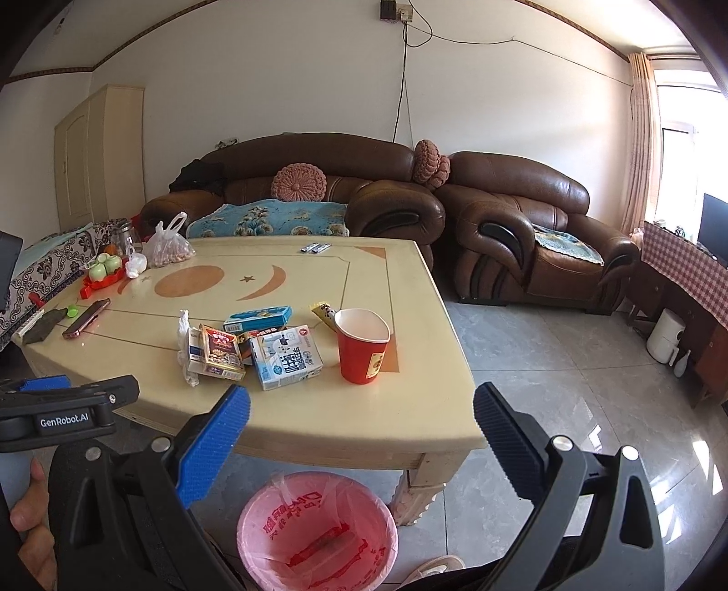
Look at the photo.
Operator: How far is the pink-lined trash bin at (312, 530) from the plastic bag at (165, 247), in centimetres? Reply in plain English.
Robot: A string stretched from the pink-lined trash bin at (312, 530) to the plastic bag at (165, 247) would measure 91.4 centimetres.
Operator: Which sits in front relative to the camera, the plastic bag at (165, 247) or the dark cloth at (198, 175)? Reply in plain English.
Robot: Of the plastic bag at (165, 247) and the dark cloth at (198, 175), the camera is closer to the plastic bag.
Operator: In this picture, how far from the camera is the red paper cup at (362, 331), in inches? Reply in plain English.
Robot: The z-distance from the camera to the red paper cup at (362, 331) is 14.3 inches.
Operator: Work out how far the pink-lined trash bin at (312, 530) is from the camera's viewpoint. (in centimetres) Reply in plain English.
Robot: Seen from the camera, the pink-lined trash bin at (312, 530) lies at a depth of 48.7 centimetres.
